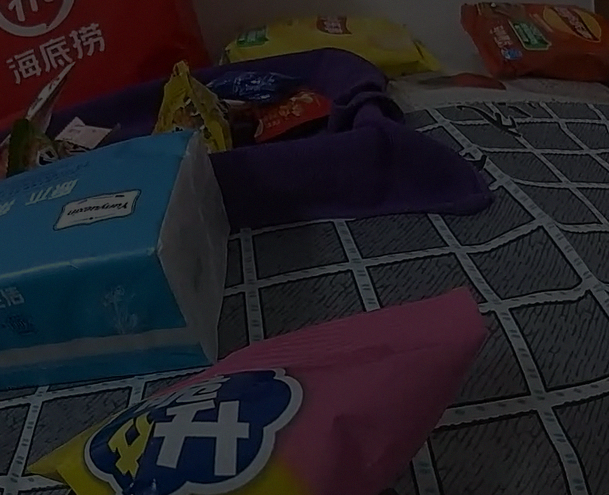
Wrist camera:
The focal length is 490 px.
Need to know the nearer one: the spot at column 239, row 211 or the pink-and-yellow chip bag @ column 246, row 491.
The pink-and-yellow chip bag @ column 246, row 491.
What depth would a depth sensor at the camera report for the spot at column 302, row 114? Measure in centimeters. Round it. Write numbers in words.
Twenty-eight centimetres.
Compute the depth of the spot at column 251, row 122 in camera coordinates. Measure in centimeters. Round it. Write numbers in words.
Twenty-eight centimetres.
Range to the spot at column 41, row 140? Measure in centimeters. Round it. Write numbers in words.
Twenty-four centimetres.
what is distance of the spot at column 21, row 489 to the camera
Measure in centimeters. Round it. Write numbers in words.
Twelve centimetres.
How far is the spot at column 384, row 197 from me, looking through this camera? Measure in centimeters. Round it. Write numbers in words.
Twenty-two centimetres.
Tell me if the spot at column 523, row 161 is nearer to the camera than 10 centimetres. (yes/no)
No.
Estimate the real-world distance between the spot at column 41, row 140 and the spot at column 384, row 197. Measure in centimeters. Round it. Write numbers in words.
Nineteen centimetres.
